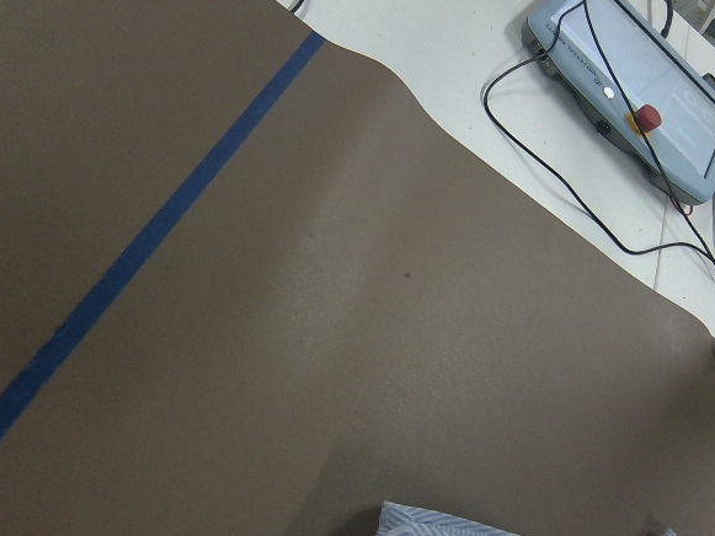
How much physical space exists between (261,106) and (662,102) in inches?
22.63

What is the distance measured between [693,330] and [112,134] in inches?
16.00

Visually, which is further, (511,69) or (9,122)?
(511,69)

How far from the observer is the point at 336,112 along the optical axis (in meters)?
0.345

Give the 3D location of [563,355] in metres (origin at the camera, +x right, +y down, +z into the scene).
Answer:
(0.127, 0.054, 0.351)

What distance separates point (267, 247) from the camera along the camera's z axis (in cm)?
28.8

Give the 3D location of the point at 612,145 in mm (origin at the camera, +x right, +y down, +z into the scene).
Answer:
(297, -143, 665)

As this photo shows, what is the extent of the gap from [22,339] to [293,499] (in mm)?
127

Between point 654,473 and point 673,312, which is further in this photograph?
point 673,312

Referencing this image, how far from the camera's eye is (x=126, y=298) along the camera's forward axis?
0.248 meters

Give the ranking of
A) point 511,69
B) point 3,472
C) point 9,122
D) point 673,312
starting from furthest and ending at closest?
1. point 511,69
2. point 673,312
3. point 9,122
4. point 3,472

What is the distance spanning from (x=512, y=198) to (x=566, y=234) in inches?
1.89

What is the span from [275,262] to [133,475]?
0.377ft

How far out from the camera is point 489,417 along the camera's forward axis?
308mm

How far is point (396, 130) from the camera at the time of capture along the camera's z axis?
1.187ft

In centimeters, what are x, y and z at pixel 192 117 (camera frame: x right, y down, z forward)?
(-8.5, -7.8, 29.9)

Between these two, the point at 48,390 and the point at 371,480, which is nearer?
the point at 48,390

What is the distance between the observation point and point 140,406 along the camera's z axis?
233 millimetres

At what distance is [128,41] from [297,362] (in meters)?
0.187

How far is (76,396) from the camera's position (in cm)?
22.4

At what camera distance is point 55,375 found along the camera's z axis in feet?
0.734

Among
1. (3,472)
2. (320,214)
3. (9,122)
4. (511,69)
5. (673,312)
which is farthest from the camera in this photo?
(511,69)

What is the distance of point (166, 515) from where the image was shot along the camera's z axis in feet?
0.725
